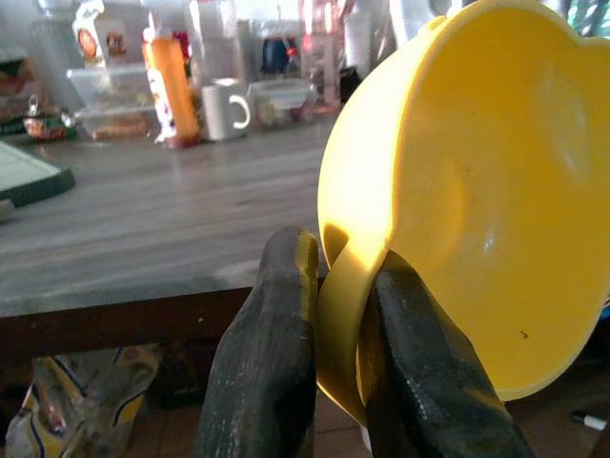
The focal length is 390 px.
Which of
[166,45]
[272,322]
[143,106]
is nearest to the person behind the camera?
[272,322]

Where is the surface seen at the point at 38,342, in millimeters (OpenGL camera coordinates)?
(-222, -96, -319)

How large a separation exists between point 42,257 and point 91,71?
17.79 inches

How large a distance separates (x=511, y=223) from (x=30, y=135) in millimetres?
817

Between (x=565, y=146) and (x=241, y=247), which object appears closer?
(x=565, y=146)

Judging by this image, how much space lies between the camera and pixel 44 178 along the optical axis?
1.472 feet

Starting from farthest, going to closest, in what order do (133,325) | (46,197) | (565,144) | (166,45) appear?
(166,45) → (46,197) → (133,325) → (565,144)

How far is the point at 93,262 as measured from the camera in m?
0.31

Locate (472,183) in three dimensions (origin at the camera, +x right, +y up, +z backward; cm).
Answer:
(7.2, 1.8, -16.6)

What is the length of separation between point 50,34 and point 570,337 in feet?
3.21

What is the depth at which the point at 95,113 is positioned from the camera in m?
0.68

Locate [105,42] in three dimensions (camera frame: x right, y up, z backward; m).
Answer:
(-0.385, 0.351, -0.739)

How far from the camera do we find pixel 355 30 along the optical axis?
804mm

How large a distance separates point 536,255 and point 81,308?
299 mm

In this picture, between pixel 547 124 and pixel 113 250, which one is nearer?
pixel 547 124

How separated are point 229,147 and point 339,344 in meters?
0.55

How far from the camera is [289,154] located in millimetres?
540

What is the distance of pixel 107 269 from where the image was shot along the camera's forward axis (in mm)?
303

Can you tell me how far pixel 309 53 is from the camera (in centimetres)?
73.3

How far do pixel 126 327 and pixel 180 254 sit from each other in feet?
0.25

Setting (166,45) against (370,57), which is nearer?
(166,45)

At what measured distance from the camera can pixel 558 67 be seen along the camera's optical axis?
13.5 cm

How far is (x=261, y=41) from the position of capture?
82.1 centimetres
